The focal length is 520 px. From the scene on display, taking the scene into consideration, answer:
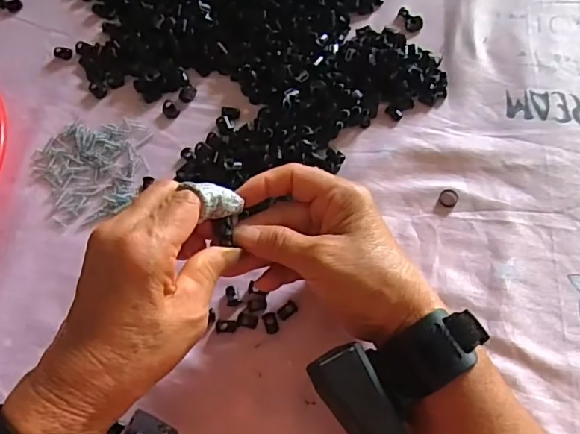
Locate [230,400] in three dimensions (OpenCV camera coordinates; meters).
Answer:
(-0.039, 0.119, 0.342)

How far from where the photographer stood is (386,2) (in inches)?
18.95

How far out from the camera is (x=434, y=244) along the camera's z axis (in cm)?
38.0

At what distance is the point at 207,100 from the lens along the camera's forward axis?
452 millimetres

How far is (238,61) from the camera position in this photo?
17.95 inches

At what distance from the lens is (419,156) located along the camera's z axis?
0.406 m

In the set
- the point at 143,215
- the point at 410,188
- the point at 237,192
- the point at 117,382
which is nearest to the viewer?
the point at 117,382

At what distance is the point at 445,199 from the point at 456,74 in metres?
0.120

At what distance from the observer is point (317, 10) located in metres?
0.459

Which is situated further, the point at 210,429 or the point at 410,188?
the point at 410,188

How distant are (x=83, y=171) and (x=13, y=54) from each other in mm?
159

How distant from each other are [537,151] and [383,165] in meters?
0.119

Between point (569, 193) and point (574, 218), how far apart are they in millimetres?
19

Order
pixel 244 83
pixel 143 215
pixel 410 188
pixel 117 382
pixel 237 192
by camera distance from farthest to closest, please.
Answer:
pixel 244 83 → pixel 410 188 → pixel 237 192 → pixel 143 215 → pixel 117 382

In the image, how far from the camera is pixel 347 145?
0.419m

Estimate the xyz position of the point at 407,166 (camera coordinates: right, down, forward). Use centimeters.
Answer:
(9.2, -3.9, 40.5)

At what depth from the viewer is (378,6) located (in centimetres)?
48.0

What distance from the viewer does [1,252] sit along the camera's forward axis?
40.1 cm

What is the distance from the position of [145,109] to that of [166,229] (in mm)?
211

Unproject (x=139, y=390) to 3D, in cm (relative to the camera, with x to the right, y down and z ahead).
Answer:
(-7.6, 8.8, 26.8)

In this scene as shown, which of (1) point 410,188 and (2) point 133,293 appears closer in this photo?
(2) point 133,293

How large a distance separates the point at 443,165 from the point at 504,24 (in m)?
0.158

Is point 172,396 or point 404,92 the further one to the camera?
point 404,92
